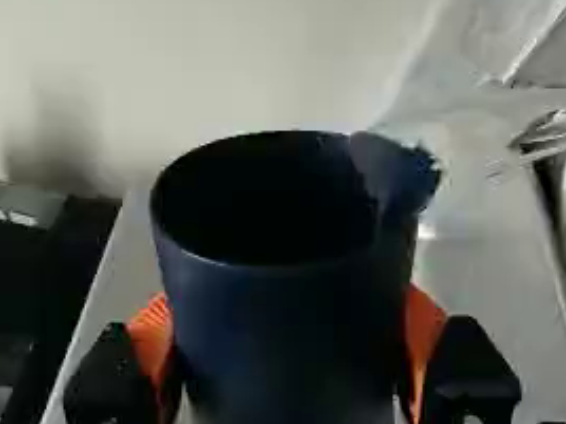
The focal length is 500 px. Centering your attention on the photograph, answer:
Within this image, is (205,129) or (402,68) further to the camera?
(205,129)

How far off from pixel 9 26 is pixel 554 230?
0.528 meters

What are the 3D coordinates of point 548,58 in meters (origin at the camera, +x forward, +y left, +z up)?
(0.414, -0.217, 0.126)

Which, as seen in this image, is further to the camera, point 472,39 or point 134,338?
point 472,39

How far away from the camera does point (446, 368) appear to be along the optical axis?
0.417ft

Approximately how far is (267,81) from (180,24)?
0.103m

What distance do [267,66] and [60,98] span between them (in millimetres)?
243

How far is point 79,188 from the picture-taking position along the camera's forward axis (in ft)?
2.255

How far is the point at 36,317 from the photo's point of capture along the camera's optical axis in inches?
18.09

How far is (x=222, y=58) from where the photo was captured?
1.694ft

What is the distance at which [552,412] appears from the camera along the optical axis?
0.311 meters

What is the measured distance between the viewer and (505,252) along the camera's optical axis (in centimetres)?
40.1

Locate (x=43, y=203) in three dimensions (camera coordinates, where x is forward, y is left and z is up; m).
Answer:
(0.560, 0.266, 0.009)

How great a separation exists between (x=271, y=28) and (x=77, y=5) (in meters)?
0.187

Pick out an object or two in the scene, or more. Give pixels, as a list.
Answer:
- dark blue cup (292, 412)

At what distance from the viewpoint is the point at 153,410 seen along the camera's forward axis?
0.132 m

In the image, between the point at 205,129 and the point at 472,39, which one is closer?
the point at 472,39

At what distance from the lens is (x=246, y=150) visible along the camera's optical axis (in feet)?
0.521
